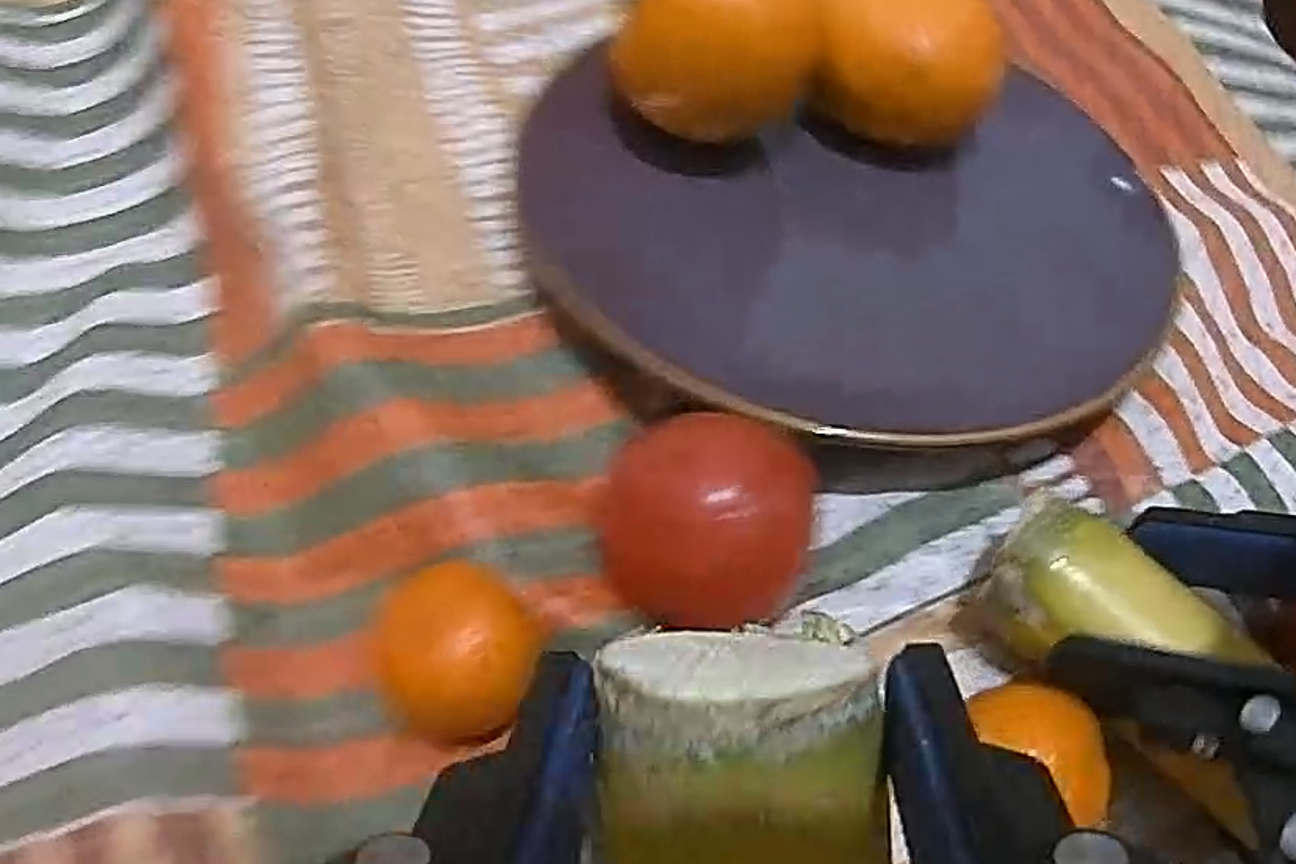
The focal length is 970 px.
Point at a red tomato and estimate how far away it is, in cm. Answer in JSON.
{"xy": [705, 514], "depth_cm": 18.6}
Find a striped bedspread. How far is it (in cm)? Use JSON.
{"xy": [25, 331], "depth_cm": 21.0}
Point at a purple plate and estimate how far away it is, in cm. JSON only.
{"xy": [817, 280], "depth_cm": 25.8}
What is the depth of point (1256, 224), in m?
0.310
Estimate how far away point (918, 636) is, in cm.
20.6
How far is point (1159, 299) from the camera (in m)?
0.249
